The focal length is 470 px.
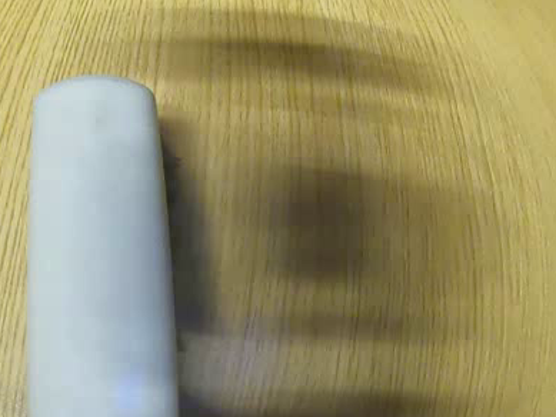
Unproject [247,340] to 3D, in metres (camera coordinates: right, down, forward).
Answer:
(-0.009, 0.051, 0.151)

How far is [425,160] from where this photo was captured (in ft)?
0.629

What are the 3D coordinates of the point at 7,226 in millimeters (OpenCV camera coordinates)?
(-102, 5, 152)

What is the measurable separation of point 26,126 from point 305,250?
0.127 metres

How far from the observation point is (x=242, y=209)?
169 mm

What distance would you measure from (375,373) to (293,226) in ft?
0.219

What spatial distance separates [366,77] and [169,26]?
9.4 centimetres

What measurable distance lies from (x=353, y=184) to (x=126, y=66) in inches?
4.39

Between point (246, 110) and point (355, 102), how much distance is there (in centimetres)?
5.0

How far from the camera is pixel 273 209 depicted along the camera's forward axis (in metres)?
0.171

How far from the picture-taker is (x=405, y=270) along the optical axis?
0.563 ft

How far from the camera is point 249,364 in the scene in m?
0.148

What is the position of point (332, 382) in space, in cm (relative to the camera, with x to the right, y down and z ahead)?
(2.3, 6.6, 15.1)

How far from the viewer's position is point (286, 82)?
19.6 cm

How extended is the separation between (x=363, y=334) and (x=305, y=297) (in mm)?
27

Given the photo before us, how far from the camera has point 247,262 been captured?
16.2 cm

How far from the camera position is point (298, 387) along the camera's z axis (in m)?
0.148

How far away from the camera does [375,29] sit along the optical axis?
22.2 cm
